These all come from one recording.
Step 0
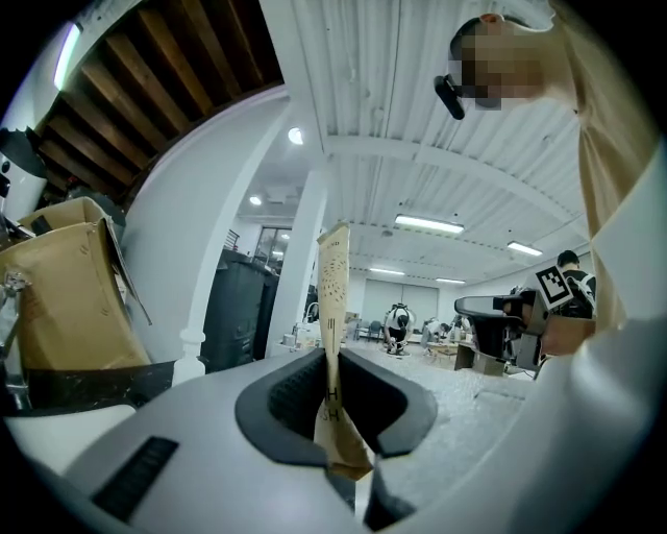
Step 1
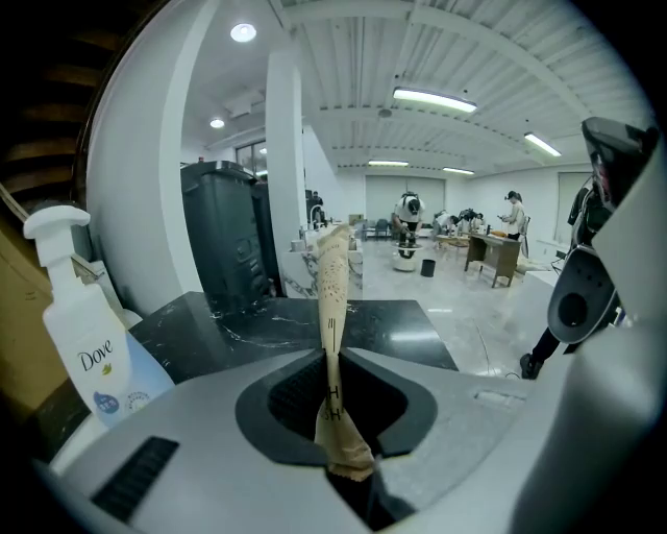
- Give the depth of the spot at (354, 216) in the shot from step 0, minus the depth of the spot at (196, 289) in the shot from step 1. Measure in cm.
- 267 cm
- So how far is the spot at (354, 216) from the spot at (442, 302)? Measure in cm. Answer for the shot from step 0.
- 454 cm
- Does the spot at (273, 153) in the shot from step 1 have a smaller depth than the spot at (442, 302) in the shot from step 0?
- Yes
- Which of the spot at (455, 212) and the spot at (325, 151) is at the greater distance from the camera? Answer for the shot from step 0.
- The spot at (455, 212)
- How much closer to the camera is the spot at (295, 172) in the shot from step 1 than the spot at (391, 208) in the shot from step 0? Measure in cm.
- 163 cm
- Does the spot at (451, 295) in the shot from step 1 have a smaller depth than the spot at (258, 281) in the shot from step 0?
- No
